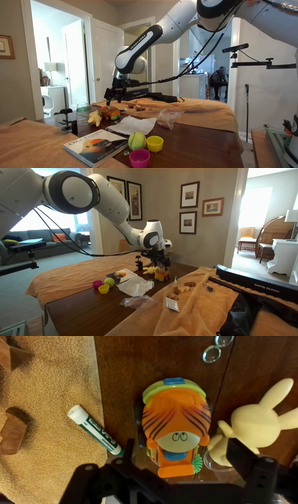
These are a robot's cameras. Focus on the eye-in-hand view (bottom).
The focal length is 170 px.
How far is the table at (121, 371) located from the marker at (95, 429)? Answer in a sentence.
The real-world distance between the table at (121, 371) and the marker at (95, 429) is approximately 8.3 cm.
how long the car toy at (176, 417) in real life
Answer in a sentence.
The estimated length of the car toy at (176, 417) is 12.5 cm.
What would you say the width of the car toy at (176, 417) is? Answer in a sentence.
To fit around the car toy at (176, 417), the fingers should spread 7.1 cm.
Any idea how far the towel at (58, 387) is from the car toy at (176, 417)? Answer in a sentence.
The real-world distance between the towel at (58, 387) and the car toy at (176, 417) is approximately 13.8 cm.
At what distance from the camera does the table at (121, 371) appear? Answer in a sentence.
From the lens, the table at (121, 371) is about 18.9 cm away.
